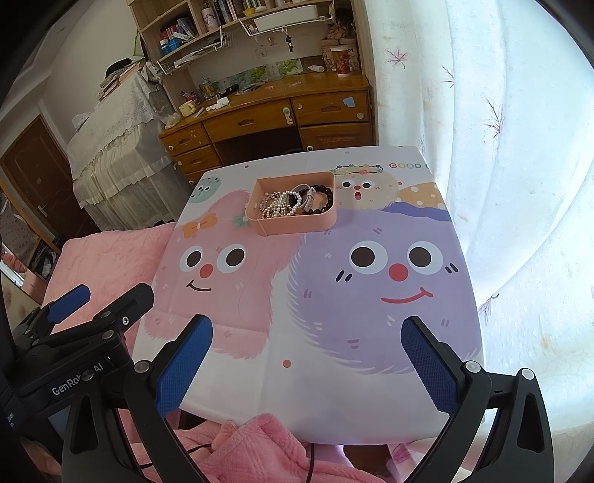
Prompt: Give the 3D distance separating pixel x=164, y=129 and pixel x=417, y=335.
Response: 160.7 cm

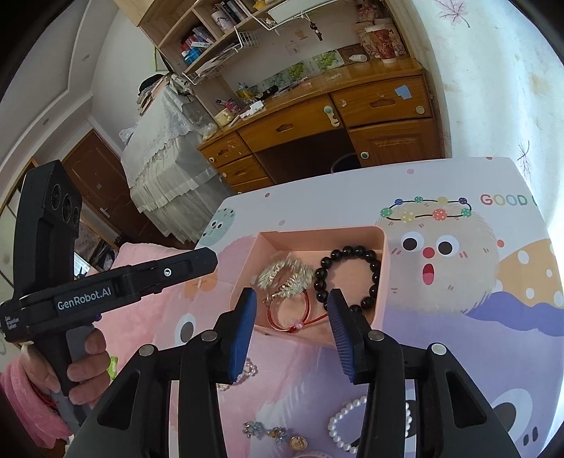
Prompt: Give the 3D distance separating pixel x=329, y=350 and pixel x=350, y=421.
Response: 8.4 cm

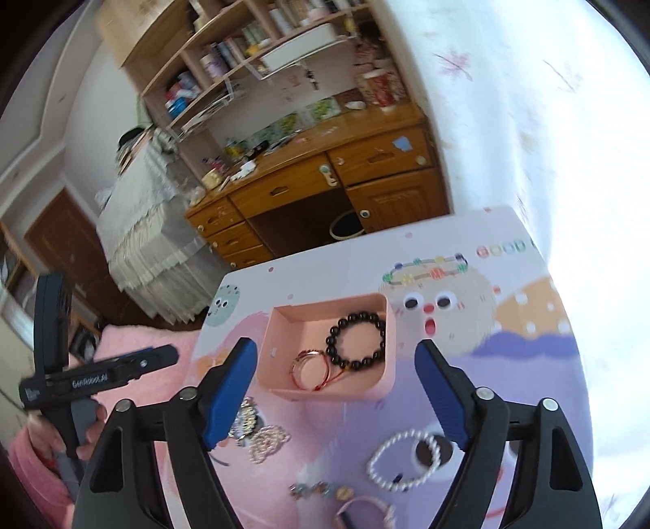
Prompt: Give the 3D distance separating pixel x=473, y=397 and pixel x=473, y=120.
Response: 41.7 cm

